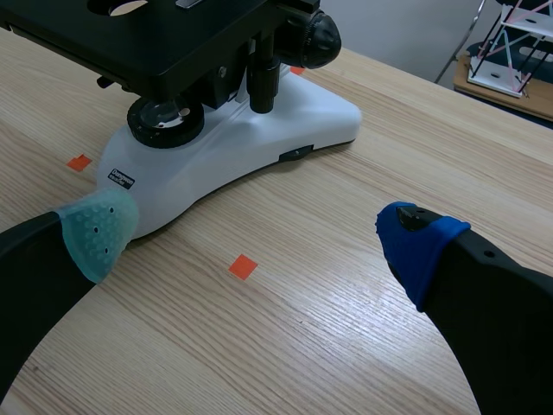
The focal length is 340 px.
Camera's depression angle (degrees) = 56°
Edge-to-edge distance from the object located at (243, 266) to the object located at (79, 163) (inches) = 7.7 inches
